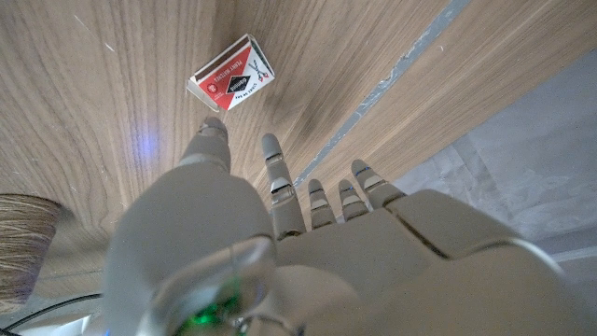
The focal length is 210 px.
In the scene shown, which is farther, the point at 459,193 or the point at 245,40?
the point at 459,193

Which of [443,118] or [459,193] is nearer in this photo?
[443,118]

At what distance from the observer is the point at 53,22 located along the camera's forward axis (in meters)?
0.124

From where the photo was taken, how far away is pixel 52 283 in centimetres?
49.5

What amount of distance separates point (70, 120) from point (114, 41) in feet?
0.292

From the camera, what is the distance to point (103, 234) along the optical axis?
357 mm

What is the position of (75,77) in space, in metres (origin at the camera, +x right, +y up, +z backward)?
(-0.159, 0.064, -0.150)

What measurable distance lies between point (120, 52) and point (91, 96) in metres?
0.049

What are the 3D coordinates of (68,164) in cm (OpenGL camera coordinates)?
(-23.4, 0.8, -21.5)

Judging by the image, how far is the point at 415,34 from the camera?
0.192 metres

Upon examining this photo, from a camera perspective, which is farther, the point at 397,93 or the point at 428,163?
the point at 428,163

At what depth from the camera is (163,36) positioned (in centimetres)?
14.4

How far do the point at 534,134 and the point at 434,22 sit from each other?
0.878 ft

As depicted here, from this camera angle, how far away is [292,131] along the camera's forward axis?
259 mm

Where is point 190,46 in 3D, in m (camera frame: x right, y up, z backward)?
(-0.076, 0.086, -0.153)

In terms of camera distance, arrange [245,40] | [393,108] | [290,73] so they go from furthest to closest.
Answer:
[393,108] > [290,73] > [245,40]

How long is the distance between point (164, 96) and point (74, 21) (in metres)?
0.062

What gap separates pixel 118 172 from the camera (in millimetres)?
241

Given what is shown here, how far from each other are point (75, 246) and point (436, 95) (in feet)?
2.045

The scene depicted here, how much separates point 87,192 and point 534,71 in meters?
0.606

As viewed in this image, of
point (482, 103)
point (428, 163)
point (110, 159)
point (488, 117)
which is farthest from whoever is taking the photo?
point (428, 163)

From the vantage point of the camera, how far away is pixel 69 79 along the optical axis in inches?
5.94

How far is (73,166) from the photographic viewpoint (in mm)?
218
